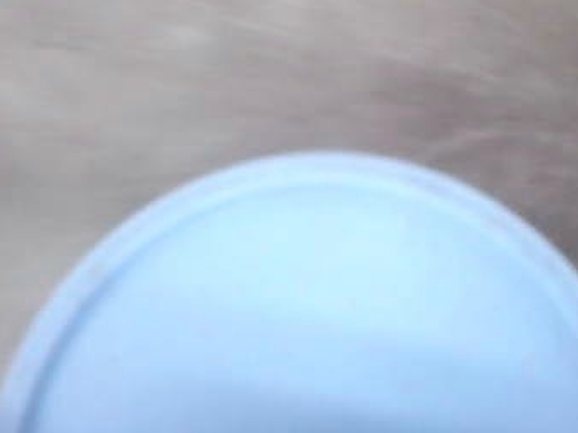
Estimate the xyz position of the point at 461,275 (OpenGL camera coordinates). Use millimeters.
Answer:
(15, -5, -66)

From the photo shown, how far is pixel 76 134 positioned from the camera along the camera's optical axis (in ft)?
0.80

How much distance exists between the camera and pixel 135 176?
0.24 meters

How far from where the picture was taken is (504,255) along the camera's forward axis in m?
0.07

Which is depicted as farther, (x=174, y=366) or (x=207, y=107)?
(x=207, y=107)

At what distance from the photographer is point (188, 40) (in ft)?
0.78

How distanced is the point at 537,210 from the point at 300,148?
0.07 metres

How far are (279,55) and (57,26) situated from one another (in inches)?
2.87

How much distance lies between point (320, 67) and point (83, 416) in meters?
0.17

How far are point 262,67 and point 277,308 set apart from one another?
169 millimetres

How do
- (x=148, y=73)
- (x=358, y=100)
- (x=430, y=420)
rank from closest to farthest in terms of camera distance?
(x=430, y=420), (x=358, y=100), (x=148, y=73)

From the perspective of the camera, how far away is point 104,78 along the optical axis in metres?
0.24

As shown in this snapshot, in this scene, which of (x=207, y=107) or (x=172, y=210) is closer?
(x=172, y=210)

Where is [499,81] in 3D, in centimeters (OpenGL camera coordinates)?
(5.8, 3.7, -20.8)

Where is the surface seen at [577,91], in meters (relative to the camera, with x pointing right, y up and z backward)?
(0.078, 0.034, -0.202)

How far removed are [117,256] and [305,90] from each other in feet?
0.52

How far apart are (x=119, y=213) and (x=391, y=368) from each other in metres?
0.18

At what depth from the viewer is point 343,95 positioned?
0.726 feet

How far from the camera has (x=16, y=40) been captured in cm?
25.4

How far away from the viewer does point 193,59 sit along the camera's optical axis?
0.775 feet

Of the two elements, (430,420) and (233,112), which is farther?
(233,112)

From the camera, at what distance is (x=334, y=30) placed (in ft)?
0.74

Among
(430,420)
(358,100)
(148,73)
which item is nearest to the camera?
(430,420)
